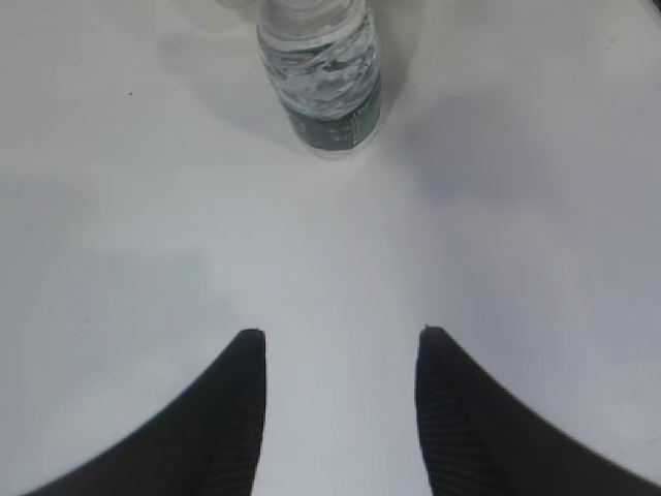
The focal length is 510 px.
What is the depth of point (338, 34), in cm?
21.5
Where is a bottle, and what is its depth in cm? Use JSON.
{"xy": [317, 43], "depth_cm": 21.4}
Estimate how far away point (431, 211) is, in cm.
33.2
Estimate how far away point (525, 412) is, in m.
0.084
